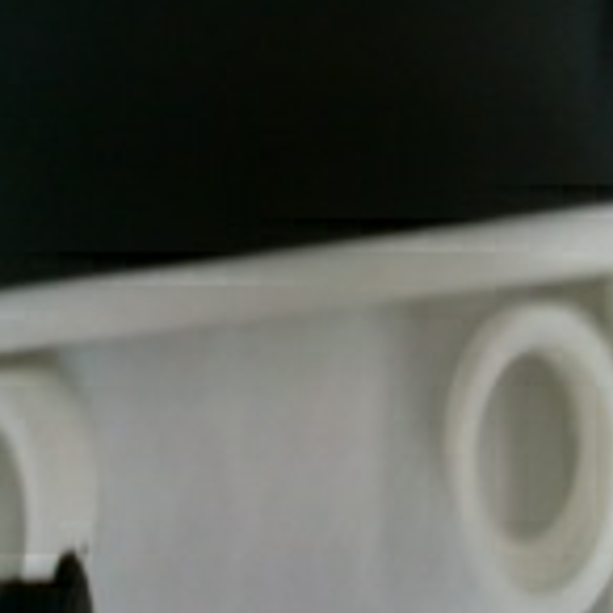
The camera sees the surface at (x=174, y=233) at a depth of 6.5 inches.
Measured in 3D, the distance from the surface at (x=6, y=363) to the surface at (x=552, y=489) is 5.1 inches.
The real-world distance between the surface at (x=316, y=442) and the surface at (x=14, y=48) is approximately 3.7 inches.
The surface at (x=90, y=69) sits 6.6 inches from the camera.
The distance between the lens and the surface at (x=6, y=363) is 6.4 inches.
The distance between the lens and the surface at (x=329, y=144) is 6.3 inches.
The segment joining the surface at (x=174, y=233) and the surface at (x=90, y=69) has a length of 1.2 inches.
